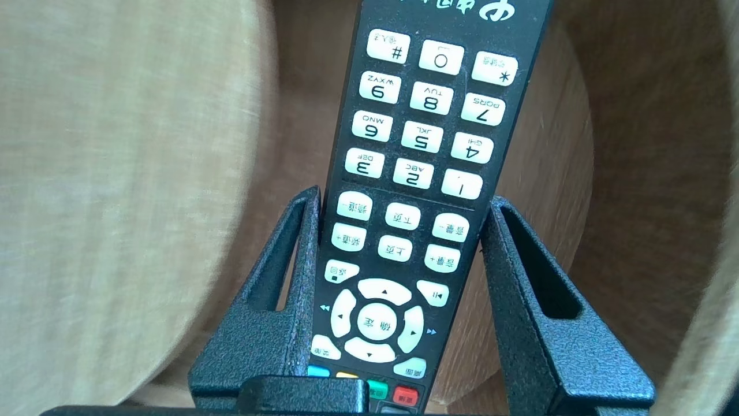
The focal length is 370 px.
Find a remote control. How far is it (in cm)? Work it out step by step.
Location: (445, 51)
Edge pixels: (331, 167), (487, 214)
Apparent span = √((487 − 331)² + (214 − 167)²) = 163 px
True span ≈ 4.6 cm
Distance from the camera = focal length × true span / apparent span = 370 × 4.6 / 163 = 10.4 cm
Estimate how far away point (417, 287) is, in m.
0.113
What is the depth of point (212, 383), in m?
0.064
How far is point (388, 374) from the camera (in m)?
0.121
